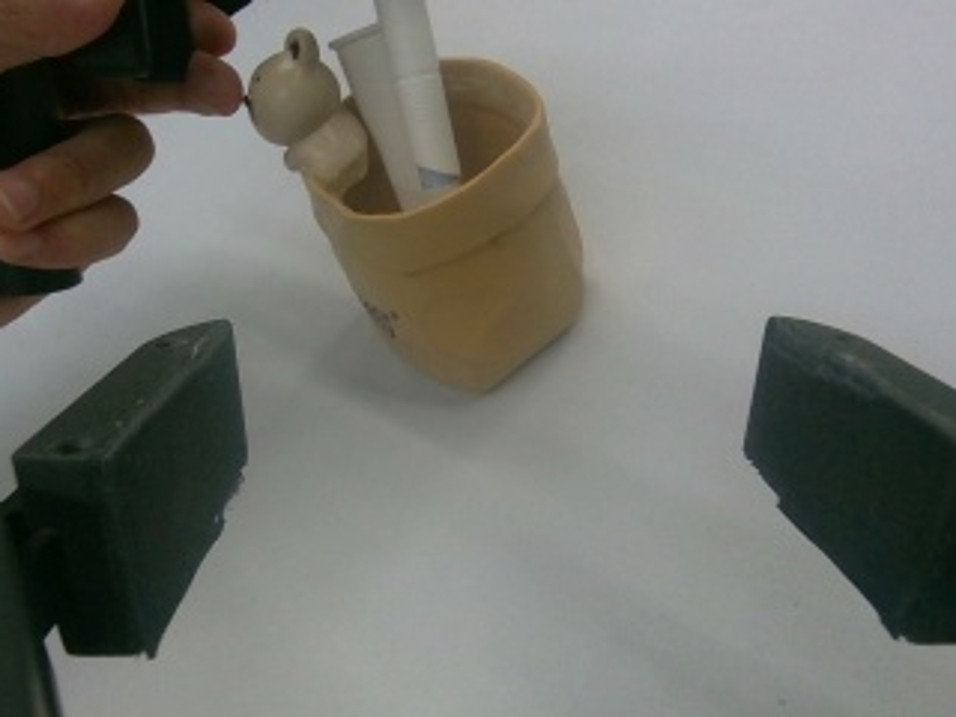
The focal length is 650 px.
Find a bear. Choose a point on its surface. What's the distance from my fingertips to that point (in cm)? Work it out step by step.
Where the fingertips would meet: at (501, 408), depth: about 11.2 cm
Bear: at (303, 120), depth: about 17.6 cm
Ahead = object depth - fingertip depth = 17.6 - 11.2 = 6.4 cm
Right of the fingertips: about -4.9 cm
Down from the fingertips: about -7.4 cm
Straight-line distance = sqrt(ahead^2 + right^2 + down^2) = sqrt(6.4^2 + (-4.9)^2 + (-7.4)^2) = 10.9 cm
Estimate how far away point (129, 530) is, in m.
0.07
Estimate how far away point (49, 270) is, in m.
0.18
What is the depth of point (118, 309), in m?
0.31
